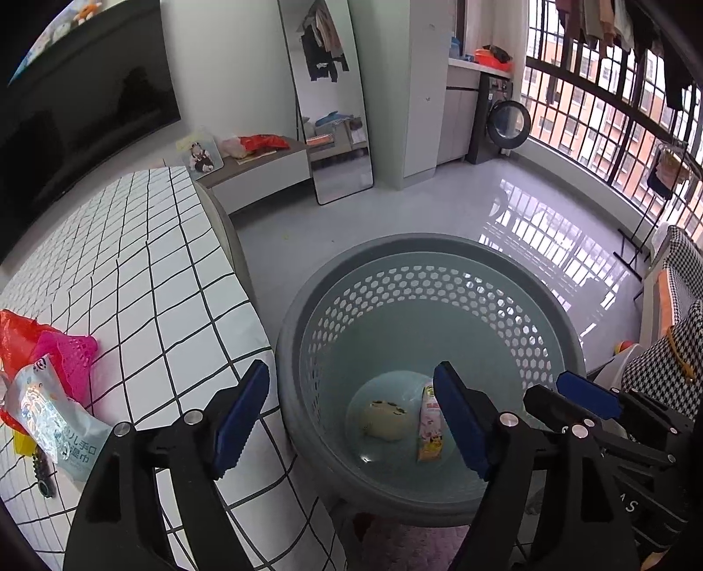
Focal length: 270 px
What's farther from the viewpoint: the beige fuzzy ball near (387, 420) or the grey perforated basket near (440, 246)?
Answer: The beige fuzzy ball
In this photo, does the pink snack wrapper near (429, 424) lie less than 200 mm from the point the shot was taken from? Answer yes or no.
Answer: No
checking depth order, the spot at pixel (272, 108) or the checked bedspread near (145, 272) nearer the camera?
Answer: The checked bedspread near (145, 272)
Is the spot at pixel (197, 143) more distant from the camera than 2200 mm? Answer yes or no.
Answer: No
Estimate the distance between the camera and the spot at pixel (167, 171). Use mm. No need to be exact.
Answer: 381 mm
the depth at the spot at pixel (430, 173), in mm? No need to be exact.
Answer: 1715 mm
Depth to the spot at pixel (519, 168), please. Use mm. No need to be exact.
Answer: 2003 mm
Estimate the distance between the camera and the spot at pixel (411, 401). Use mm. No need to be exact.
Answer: 396 mm
